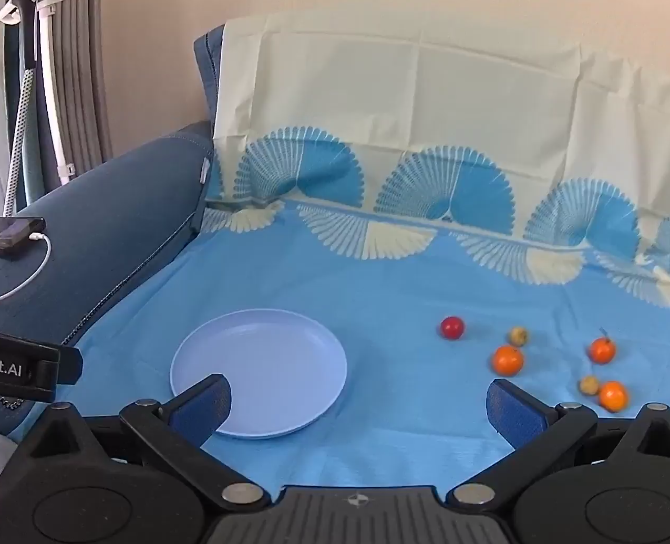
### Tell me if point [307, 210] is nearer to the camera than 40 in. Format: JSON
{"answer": true}

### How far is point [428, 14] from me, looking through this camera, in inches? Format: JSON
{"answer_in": 24.0}

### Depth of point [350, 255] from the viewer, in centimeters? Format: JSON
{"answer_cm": 65.2}

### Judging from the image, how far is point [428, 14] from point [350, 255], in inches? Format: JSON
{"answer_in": 18.9}

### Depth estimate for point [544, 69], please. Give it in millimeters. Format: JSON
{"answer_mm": 595}

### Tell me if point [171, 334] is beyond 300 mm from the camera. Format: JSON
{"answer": true}

